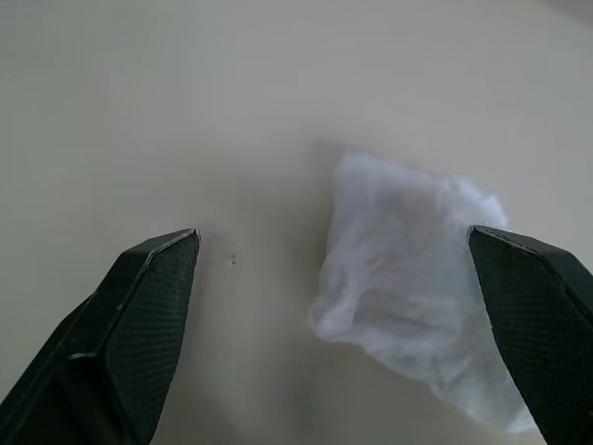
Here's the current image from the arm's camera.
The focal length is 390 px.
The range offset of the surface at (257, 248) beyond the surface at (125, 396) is 54mm.
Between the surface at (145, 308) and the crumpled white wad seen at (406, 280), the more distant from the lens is the crumpled white wad seen at (406, 280).
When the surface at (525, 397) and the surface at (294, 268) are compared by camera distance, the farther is the surface at (294, 268).
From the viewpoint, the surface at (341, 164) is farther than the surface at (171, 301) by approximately 47mm.
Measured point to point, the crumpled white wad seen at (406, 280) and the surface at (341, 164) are 45mm apart.
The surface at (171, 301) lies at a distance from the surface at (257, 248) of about 38mm.
